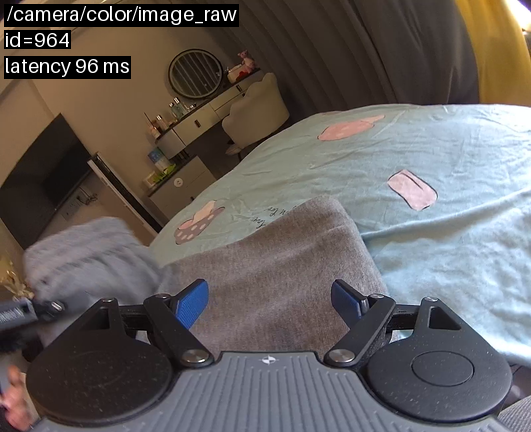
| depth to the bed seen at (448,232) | 17.5 centimetres |
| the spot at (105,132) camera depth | 141.0 centimetres |
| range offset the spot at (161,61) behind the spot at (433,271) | 130.3 centimetres |
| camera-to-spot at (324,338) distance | 16.5 centimetres |
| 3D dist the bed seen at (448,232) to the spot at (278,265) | 16.5 centimetres |
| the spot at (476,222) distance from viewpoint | 16.1 centimetres |
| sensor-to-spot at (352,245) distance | 20.8 centimetres |
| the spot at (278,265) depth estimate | 24.5 centimetres |
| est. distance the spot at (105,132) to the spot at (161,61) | 69.6 centimetres |
